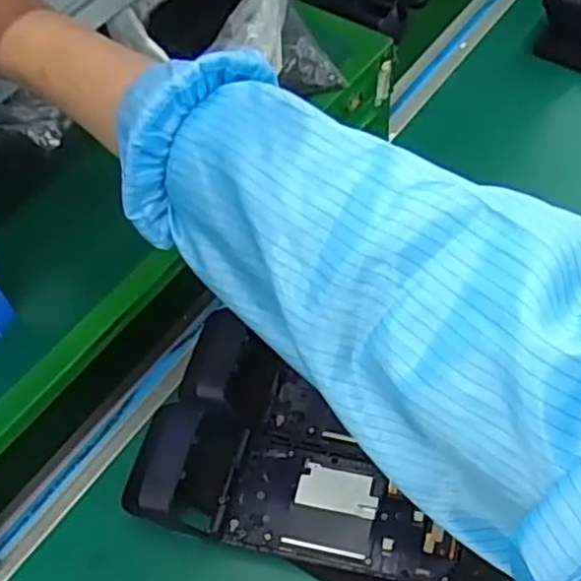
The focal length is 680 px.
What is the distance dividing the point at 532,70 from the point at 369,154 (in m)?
0.500

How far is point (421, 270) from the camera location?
0.260 meters

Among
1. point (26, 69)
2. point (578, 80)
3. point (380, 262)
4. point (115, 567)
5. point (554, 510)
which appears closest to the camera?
point (554, 510)

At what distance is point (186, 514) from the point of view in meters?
0.475

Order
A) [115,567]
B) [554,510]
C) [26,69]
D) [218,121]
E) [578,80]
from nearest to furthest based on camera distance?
[554,510] → [218,121] → [26,69] → [115,567] → [578,80]

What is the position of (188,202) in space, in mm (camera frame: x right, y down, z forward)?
(-47, -40, 337)

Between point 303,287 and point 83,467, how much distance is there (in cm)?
30.0

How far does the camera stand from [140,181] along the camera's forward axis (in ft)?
1.107

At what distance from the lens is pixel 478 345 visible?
0.230m

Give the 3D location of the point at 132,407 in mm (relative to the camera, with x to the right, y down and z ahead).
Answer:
(-120, 92, 529)

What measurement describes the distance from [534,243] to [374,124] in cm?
40.0

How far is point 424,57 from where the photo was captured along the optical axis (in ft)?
2.394

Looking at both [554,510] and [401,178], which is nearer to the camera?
[554,510]

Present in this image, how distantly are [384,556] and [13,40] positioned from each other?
0.365 m

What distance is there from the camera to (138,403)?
531mm

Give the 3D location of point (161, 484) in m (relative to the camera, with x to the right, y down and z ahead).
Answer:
(-0.082, 0.124, 0.429)

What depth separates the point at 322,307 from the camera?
0.285m

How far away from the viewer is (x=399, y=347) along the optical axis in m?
0.262

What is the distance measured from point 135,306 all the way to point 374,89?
27.9 centimetres

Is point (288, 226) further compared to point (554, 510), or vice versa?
point (288, 226)

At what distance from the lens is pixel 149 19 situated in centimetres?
55.0

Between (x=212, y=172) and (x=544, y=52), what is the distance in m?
0.520
